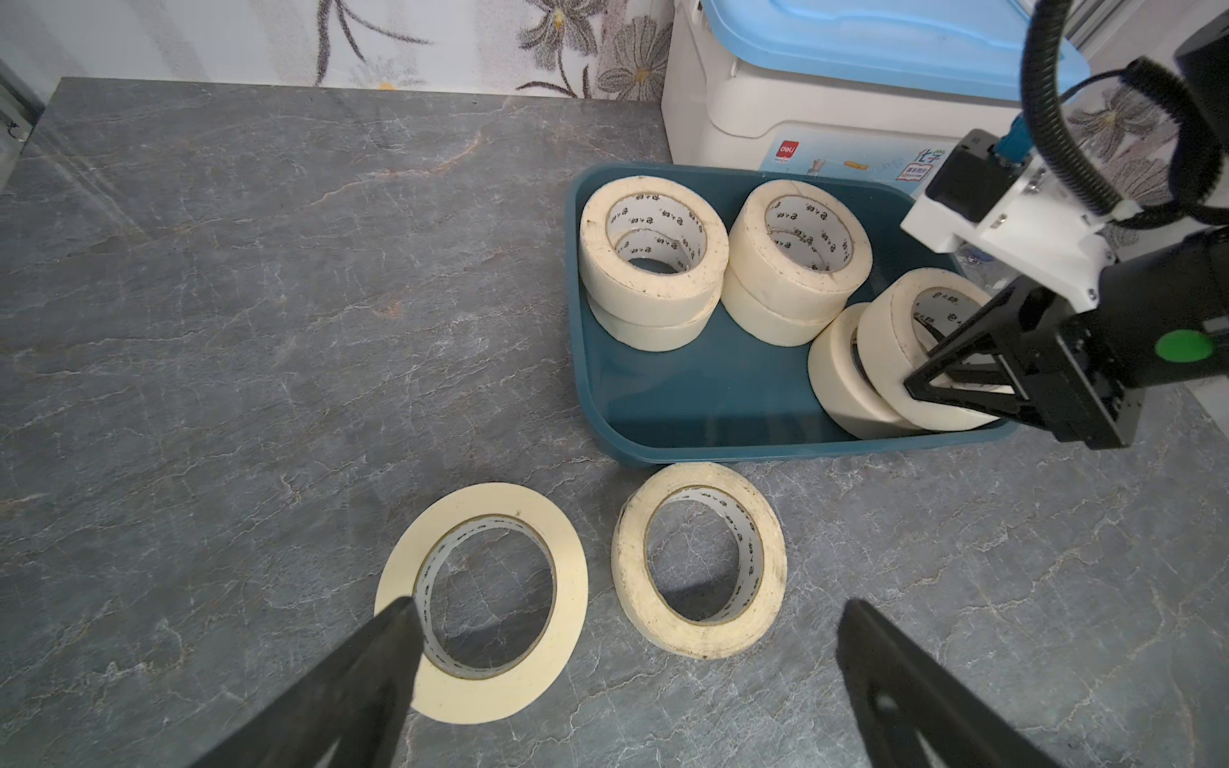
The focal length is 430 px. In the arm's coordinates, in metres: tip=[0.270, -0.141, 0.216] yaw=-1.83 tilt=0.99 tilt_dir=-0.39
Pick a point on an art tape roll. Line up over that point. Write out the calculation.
Art tape roll: at (463, 694)
Going straight down, the gripper lands at: (565, 627)
Error right in the image ≈ -0.052 m
Error up in the image ≈ -0.028 m
Image right, in the arm's axes = (cos(yaw), sin(yaw)) = (cos(-1.83), sin(-1.83)) = (-0.256, -0.967)
Image up, in the arm's axes = (-sin(yaw), cos(yaw)) = (0.967, -0.256)
Move = error right × image right + error up × image up = -0.052 × (-0.256, -0.967) + (-0.028) × (0.967, -0.256) = (-0.014, 0.057) m
Target = tip + move = (0.270, -0.141) + (-0.014, 0.057) = (0.256, -0.084) m
Distance to move = √((-0.014)² + 0.057²) = 0.059 m
Lined up to begin with (within 0.02 m)? 0.059 ≥ 0.02, so no
